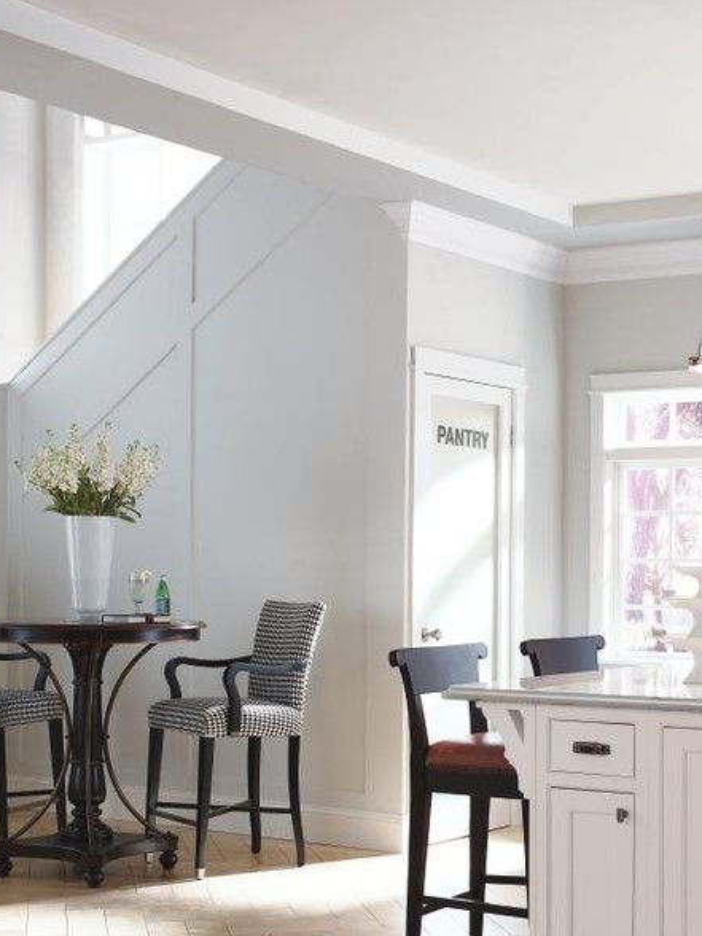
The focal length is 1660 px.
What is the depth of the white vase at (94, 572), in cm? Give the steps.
Edge pixels: (91, 515), (91, 616)
Physical span ≈ 39.7 cm
Span in pixels = 616 - 515 = 101 px
Distance from the camera = focal length × physical span / span in pixels = 1660 × 39.7 / 101 = 652.5 cm
